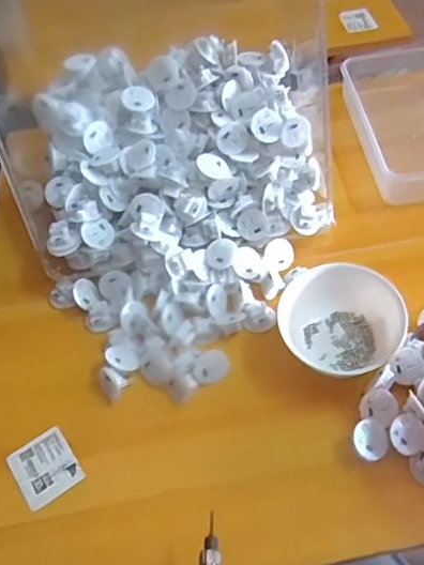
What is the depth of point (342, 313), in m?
0.548
